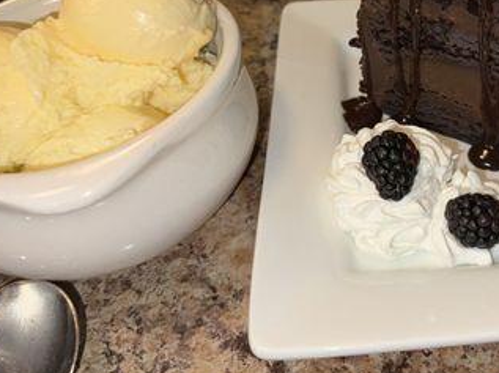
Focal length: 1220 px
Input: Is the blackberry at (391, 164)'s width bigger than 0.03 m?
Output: nope
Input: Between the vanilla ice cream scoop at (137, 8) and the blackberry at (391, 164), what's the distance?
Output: approx 0.102 m
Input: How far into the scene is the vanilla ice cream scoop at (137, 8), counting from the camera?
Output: Depth: 0.408 m.
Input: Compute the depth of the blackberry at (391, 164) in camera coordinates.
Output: About 0.425 m.
